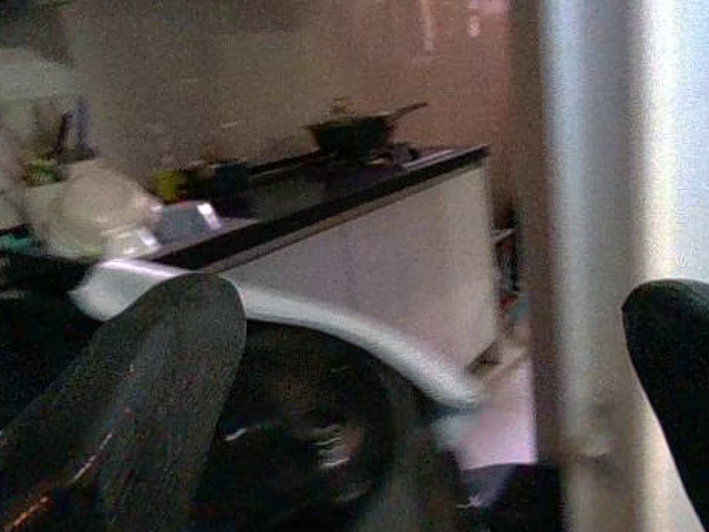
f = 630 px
**Question:** how far apart pixel [544, 74] and pixel [78, 394]
(Unit: metres)
**Answer:** It comes to 0.291 metres.

**Question:** What's the depth to pixel [111, 456] (metres)?
**Answer:** Maybe 0.064 metres.

**Question:** What distance is the pillar at [581, 181] from the camera at (metres)?
**Answer:** It's about 0.315 metres away.

**Question:** Compute the norm of the vector from pixel [202, 241] to the pillar at [581, 181]. (Unit: metres)
**Answer:** Looks like 0.814 metres.

**Question:** How much distance separates the camera from pixel [544, 74] (metres)?
**Answer:** Estimated at 0.306 metres.

